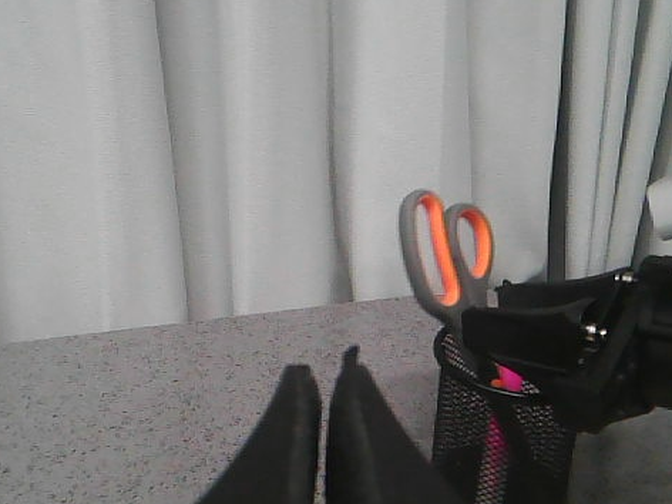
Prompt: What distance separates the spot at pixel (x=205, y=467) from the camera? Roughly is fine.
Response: 0.45 meters or so.

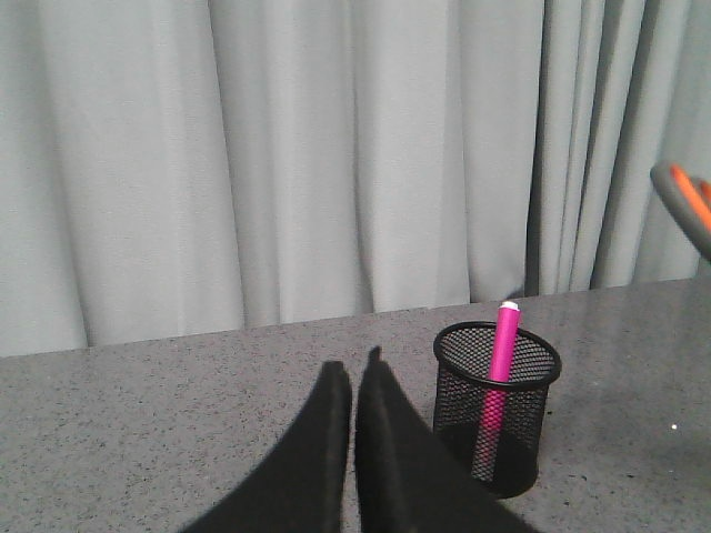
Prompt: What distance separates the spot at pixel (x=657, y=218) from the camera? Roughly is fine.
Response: 0.80 meters or so.

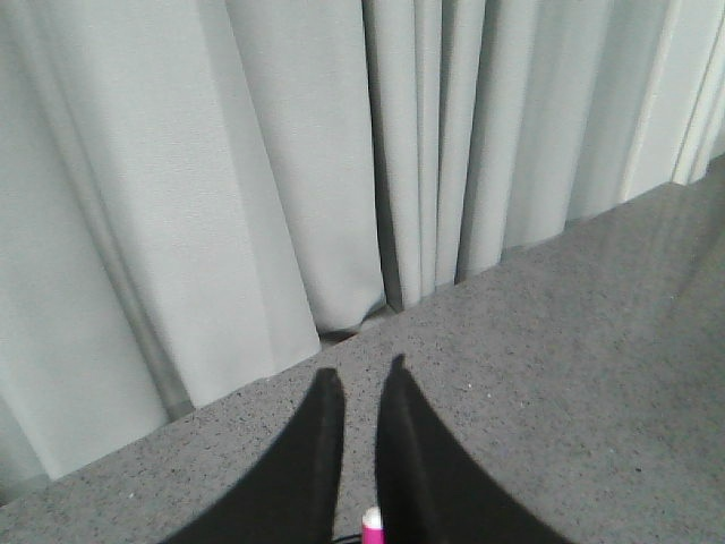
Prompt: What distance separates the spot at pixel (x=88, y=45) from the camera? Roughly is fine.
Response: 0.33 meters or so.

